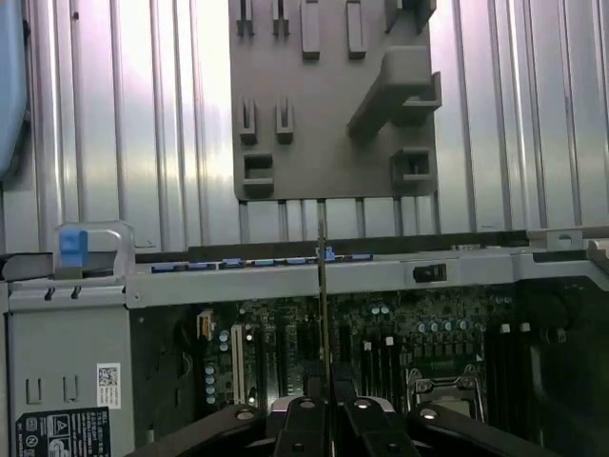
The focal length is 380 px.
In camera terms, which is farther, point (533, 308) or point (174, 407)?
point (533, 308)

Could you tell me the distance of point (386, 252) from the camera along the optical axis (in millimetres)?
369

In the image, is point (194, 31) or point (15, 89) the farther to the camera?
point (194, 31)

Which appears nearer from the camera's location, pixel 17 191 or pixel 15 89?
pixel 15 89

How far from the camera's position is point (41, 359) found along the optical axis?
0.21 metres

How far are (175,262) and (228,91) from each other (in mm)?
180

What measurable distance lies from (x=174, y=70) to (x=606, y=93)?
464 mm

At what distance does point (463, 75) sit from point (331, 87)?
0.15 meters

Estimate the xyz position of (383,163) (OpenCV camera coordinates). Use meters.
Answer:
(0.083, -0.072, 0.385)

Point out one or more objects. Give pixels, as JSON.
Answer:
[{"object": "stick", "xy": [322, 286]}]

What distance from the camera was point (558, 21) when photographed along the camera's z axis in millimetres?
409

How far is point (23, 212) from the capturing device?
37.0cm

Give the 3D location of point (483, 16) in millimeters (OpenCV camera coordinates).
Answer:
(196, -236, 404)

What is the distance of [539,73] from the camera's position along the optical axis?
1.330 ft

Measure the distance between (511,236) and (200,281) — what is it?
300 millimetres

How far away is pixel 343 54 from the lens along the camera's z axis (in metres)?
0.38

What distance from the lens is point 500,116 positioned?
0.40 meters

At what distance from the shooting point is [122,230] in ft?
0.79
